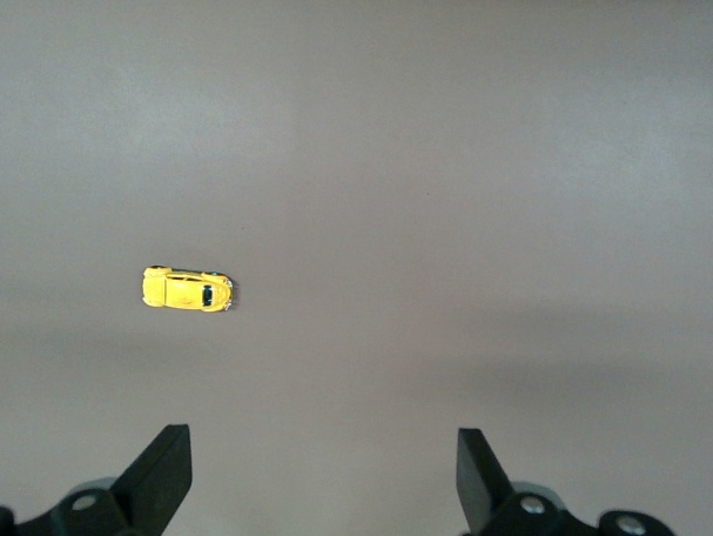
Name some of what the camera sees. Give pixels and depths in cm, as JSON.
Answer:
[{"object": "car", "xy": [187, 290], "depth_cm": 52.6}]

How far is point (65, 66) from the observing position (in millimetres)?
520

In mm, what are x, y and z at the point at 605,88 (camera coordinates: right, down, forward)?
(279, -201, 507)

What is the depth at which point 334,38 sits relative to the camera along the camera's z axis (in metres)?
0.507

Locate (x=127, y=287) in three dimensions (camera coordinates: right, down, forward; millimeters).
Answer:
(-284, 24, 561)

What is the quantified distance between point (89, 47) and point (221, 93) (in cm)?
15.8

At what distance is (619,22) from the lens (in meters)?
0.495

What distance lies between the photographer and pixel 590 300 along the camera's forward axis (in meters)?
0.544

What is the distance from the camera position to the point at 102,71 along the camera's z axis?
52.0 cm

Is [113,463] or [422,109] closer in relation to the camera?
[422,109]

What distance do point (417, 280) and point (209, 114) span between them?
31.0cm

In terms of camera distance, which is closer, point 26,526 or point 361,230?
point 26,526

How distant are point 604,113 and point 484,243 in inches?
7.75

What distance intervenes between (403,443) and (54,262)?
0.493 m

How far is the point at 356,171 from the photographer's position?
1.737ft

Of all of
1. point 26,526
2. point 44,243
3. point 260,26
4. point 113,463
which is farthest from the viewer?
point 113,463

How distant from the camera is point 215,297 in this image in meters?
0.535

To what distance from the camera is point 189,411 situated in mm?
585
